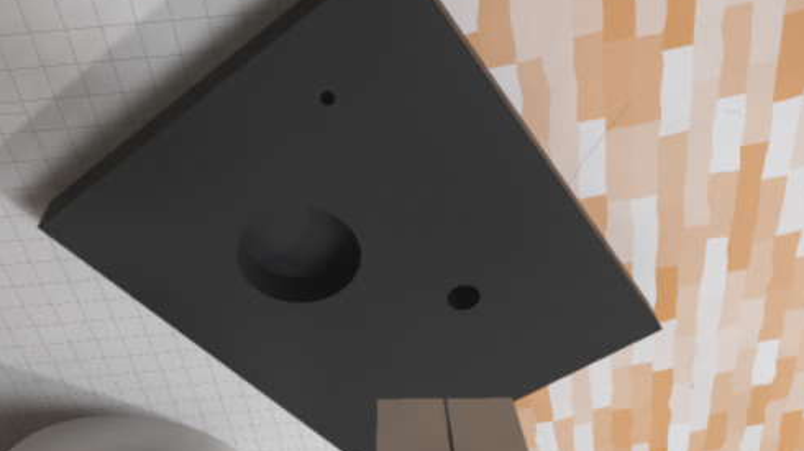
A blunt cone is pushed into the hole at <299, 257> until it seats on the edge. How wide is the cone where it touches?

approximately 4.2cm

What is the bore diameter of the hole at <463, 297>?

approximately 1.2cm

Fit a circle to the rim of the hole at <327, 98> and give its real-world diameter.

approximately 0.4cm

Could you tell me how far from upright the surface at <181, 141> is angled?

approximately 90°

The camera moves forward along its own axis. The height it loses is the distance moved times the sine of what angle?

approximately 53°

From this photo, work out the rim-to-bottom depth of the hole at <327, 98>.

approximately 0.7cm

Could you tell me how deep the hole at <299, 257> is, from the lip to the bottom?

approximately 1.4cm

